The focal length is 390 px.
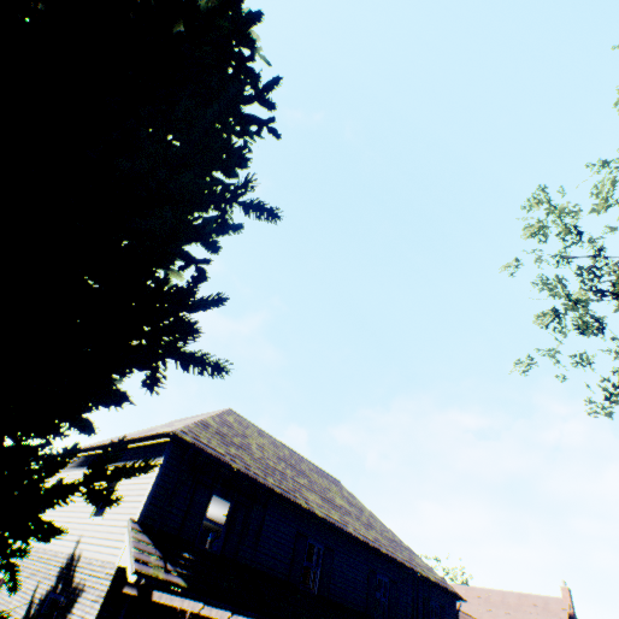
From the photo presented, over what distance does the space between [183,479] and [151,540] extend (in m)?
1.87

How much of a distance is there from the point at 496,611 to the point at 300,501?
34731mm

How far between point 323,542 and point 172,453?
25.8 ft

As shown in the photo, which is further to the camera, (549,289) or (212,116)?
(549,289)

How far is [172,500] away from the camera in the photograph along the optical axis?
11513 millimetres

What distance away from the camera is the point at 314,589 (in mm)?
14832

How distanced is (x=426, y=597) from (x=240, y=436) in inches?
513

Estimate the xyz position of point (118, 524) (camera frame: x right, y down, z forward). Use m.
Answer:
(-5.53, 6.18, 11.02)

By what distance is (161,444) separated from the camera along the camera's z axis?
1222cm

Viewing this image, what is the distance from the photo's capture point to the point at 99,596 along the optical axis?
9.60m

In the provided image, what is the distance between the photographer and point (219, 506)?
17.3 metres

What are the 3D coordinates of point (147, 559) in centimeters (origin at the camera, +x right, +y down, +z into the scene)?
(-409, 625, 965)

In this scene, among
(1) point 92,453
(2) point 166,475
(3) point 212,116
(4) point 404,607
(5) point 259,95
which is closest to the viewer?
(3) point 212,116

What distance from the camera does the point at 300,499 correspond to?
15.7 metres

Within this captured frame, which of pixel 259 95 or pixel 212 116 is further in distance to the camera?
pixel 259 95

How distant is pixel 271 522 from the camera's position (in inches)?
556

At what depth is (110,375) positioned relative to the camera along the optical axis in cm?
110

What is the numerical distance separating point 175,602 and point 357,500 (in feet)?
58.5

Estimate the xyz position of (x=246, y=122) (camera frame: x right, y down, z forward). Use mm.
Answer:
(-464, -1345, 2709)

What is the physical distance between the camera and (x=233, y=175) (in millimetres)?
2976

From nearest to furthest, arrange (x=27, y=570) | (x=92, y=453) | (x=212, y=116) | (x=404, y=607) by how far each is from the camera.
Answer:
(x=212, y=116) < (x=27, y=570) < (x=92, y=453) < (x=404, y=607)

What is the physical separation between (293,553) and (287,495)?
1963 mm

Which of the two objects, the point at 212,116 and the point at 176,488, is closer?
the point at 212,116
